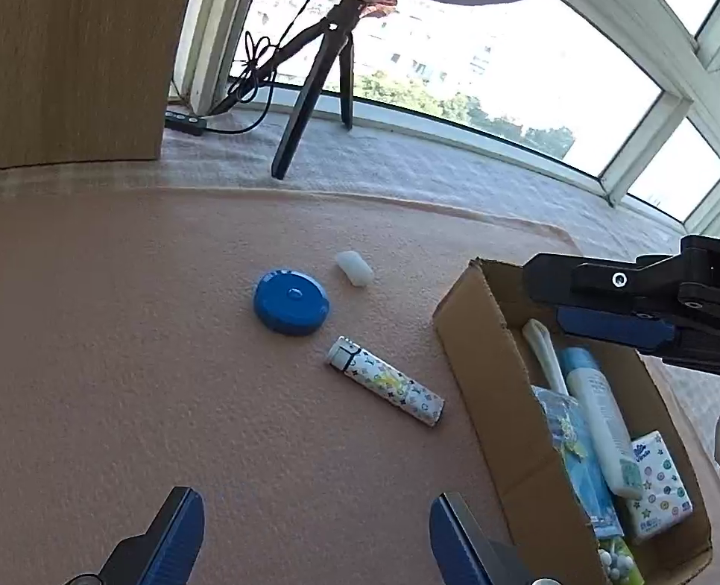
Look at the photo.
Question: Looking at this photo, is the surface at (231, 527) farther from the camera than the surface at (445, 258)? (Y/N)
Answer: N

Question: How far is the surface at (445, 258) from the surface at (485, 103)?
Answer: I get 41.8 cm.

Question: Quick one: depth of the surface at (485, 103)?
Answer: Depth: 70.8 cm.

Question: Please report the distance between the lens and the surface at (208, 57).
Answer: The surface at (208, 57) sits about 42.3 cm away.

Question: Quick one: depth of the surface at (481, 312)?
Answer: Roughly 30.3 cm from the viewpoint.

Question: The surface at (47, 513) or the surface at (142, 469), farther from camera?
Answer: It's the surface at (142, 469).

